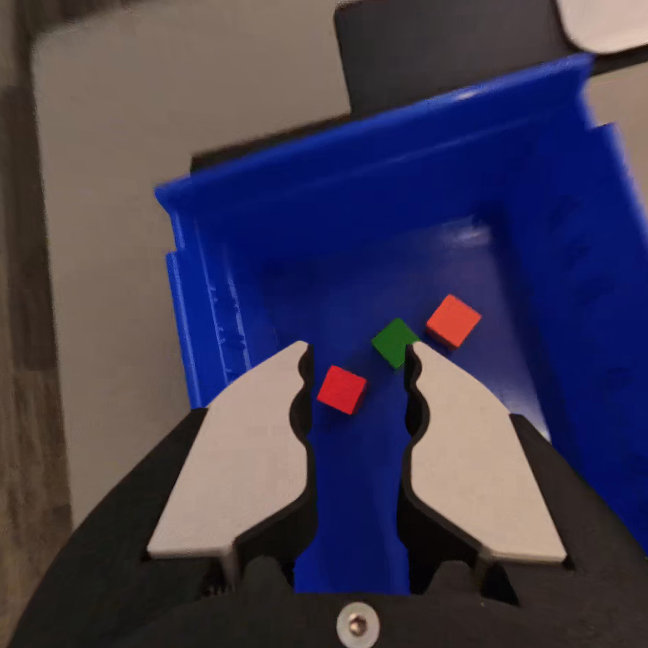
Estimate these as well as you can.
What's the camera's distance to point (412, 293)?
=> 26.4 cm
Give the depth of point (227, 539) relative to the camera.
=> 6.1 cm
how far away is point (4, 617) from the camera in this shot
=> 105.0 cm
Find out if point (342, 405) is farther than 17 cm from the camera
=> yes
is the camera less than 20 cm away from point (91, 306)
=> no
